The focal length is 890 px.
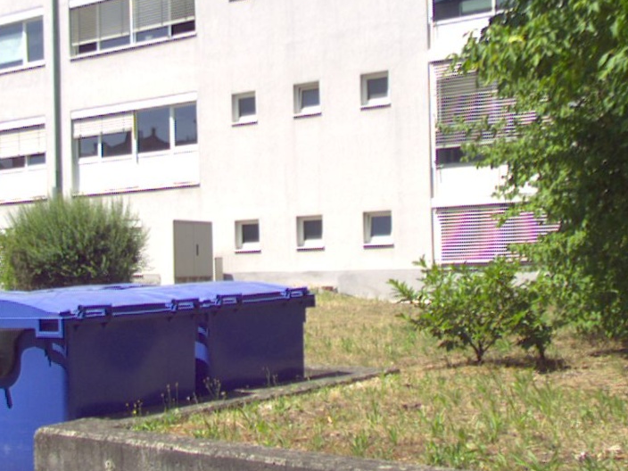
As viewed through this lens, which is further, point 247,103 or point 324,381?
point 247,103

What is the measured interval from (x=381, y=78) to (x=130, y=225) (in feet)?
21.4

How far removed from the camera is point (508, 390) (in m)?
5.25

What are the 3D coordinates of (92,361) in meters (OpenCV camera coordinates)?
(-1.14, 0.63, 4.44)

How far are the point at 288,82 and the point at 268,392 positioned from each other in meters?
16.5

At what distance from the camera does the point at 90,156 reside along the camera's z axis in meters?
25.9

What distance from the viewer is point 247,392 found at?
5486 millimetres

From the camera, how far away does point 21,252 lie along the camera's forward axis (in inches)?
723

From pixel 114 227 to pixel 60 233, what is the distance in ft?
4.16

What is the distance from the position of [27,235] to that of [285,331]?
13924 mm

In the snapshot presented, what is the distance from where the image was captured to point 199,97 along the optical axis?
73.6 feet

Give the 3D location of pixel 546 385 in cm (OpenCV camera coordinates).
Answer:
(133, 86, 542)

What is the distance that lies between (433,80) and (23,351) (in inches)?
647

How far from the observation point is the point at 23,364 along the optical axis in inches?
174

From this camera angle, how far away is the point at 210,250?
16.0 m

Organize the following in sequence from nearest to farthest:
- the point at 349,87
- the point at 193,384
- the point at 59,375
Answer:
the point at 59,375
the point at 193,384
the point at 349,87

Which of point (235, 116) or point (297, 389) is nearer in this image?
point (297, 389)

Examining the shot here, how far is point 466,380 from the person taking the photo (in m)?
5.81

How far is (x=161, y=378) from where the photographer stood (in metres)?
4.93

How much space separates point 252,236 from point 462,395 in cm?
1707

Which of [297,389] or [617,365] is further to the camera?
[617,365]

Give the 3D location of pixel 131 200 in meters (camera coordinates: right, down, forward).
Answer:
(-4.88, -0.93, 23.29)

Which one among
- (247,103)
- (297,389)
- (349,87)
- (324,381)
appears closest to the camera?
(297,389)
